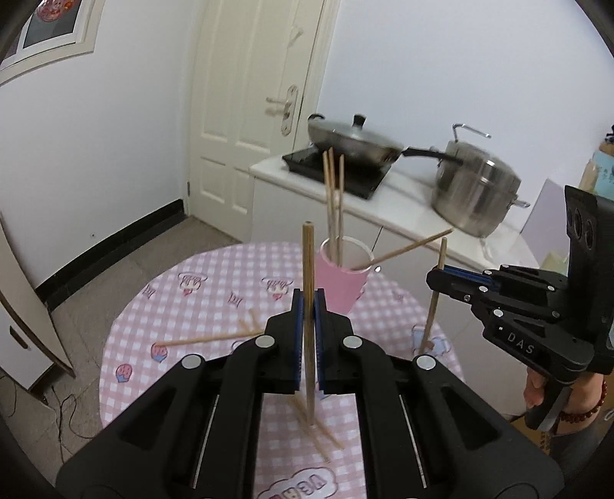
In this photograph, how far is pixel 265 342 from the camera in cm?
7.7

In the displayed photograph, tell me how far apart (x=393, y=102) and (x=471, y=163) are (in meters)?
0.453

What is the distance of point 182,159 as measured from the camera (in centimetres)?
146.6

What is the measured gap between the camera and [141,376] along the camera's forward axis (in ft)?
0.694

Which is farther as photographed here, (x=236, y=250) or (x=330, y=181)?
(x=236, y=250)

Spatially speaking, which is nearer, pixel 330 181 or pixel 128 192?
pixel 330 181

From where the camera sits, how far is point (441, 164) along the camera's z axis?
625 mm

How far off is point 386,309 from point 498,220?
484mm

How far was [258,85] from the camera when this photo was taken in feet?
3.285

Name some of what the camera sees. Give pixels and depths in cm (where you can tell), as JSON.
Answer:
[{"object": "steel lidded stockpot", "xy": [474, 192], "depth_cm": 53.2}, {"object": "loose chopsticks", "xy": [207, 339], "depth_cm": 28.9}, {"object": "pink checked tablecloth", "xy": [215, 303], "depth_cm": 34.5}, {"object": "upright chopstick", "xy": [307, 261]}]

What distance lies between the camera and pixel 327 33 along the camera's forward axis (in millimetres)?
743

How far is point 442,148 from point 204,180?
1.418 metres

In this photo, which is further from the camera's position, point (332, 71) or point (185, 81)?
point (185, 81)

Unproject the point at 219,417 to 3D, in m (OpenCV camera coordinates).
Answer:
(-0.023, 0.046, 0.044)

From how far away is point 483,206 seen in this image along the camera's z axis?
0.528 meters

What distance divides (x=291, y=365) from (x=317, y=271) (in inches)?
10.66

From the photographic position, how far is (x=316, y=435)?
8.24 inches

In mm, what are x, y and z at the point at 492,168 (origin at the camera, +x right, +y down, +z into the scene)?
(490, -183, 475)
